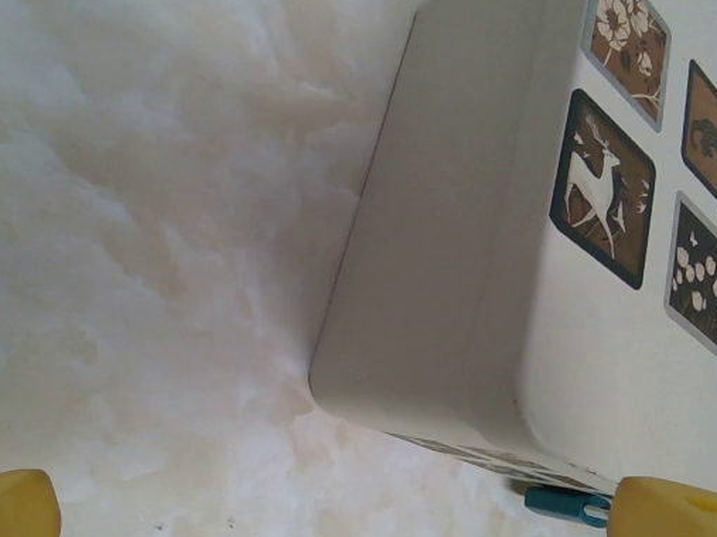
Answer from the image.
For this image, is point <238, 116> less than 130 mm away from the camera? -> No
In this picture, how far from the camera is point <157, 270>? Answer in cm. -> The depth is 15.4 cm.
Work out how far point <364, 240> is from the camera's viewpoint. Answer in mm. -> 188 mm or so.
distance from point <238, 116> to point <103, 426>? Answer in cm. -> Close to 10.1 cm.
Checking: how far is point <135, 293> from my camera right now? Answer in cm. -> Its depth is about 14.9 cm.
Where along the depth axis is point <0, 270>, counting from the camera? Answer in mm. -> Point <0, 270> sits about 130 mm away.
